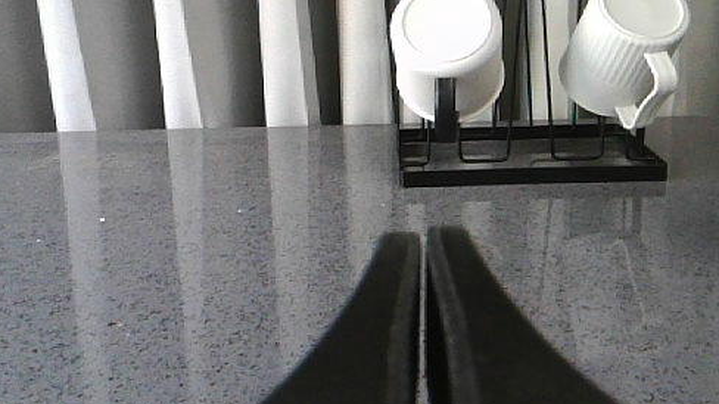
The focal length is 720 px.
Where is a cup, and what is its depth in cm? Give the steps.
Pixel: (618, 71)
Edges: (579, 22), (675, 70)
Size in the image = √((675 - 579)² + (70 - 22)²) = 107 px
True size ≈ 8.4 cm
Distance from the camera = focal length · true size / size in the image = 720 · 8.4 / 107 = 56.5 cm
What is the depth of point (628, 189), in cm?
58.4
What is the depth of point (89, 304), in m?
0.430
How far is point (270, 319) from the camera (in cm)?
40.6
